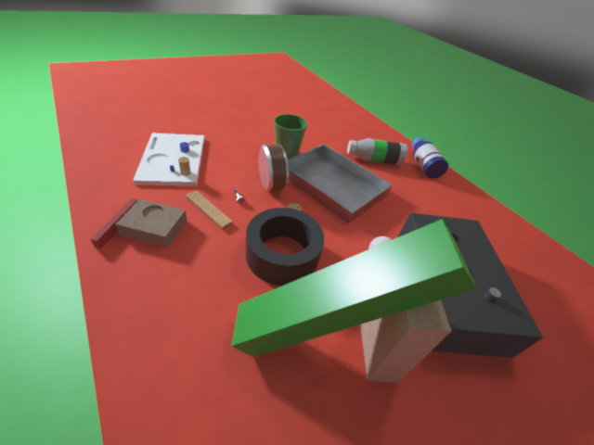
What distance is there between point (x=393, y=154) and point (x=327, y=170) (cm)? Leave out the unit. 15.6
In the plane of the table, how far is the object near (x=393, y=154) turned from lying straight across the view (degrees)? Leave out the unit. 4
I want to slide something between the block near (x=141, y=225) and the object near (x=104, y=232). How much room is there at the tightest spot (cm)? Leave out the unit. 0.7
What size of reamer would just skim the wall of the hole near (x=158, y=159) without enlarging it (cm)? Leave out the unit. 4.1
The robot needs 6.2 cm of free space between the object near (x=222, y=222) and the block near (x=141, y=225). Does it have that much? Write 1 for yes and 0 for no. 0
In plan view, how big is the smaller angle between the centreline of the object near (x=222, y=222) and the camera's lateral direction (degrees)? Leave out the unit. 43
